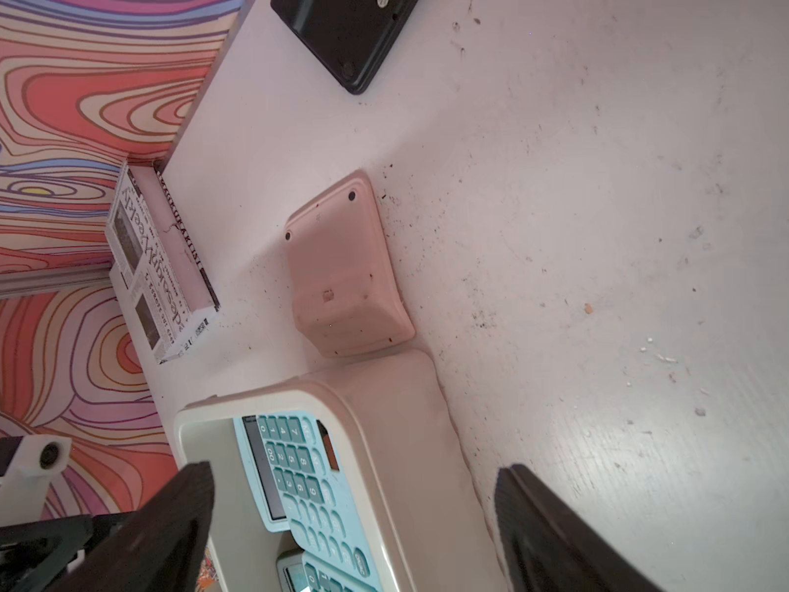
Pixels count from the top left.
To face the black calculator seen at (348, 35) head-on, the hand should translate 1.2 centimetres left and 14.5 centimetres up.
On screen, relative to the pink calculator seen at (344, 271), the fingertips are lower.
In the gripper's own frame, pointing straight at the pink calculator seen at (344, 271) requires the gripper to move down.
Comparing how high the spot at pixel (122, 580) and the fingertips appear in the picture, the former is lower.
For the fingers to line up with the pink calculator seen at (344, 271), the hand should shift 1.7 centimetres left.
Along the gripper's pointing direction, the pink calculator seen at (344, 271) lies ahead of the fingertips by 21.5 centimetres.
